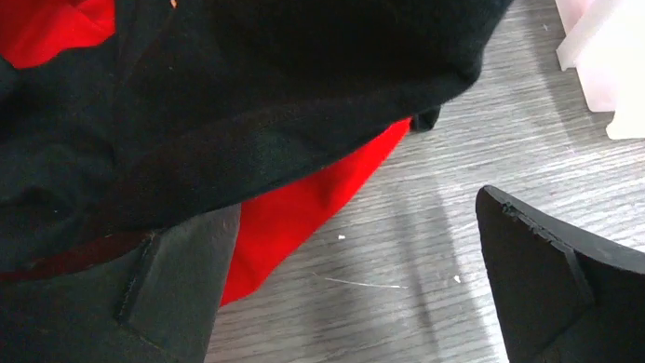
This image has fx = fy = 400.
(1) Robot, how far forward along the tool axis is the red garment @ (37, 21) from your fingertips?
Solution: About 0.085 m, forward only.
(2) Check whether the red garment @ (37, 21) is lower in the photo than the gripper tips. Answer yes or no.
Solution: No.
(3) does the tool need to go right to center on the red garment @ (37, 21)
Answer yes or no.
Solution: no
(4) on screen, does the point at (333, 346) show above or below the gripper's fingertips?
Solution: In the image, the point at (333, 346) is below the gripper's fingertips.
